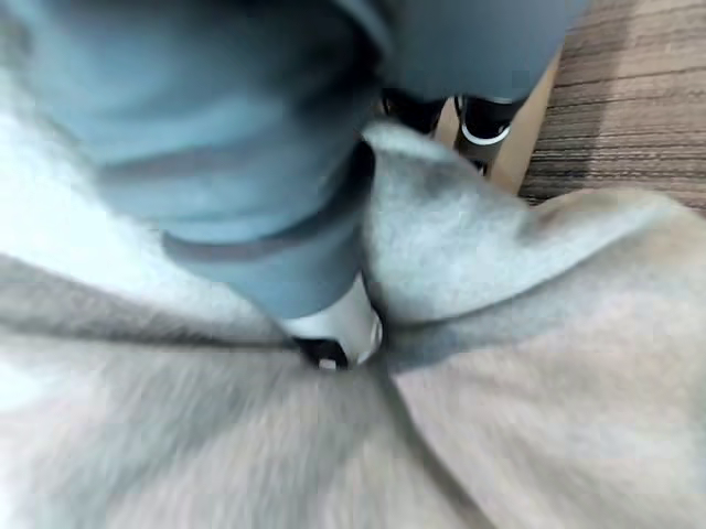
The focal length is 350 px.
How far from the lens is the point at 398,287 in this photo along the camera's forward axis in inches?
3.59

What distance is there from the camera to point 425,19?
6.3 centimetres

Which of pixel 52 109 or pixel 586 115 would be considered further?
pixel 586 115

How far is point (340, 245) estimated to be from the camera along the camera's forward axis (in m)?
0.079

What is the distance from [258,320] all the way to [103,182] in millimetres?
46

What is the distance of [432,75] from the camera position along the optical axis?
80 mm

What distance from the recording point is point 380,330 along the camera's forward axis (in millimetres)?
100

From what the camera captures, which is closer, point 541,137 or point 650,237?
point 650,237

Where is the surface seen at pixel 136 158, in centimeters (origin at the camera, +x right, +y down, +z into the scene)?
(-3.8, -2.4, 6.7)

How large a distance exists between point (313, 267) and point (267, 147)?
0.090ft

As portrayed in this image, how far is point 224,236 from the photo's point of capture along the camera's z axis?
76mm

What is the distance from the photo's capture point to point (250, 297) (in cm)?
8.6

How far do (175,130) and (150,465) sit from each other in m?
0.074

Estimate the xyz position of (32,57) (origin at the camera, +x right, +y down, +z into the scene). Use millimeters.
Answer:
(-47, -34, 53)

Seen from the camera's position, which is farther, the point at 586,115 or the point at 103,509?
the point at 586,115

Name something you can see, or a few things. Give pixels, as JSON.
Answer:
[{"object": "cushion", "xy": [528, 331]}]

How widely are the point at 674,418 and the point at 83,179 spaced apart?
0.159 metres

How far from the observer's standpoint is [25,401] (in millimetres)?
83
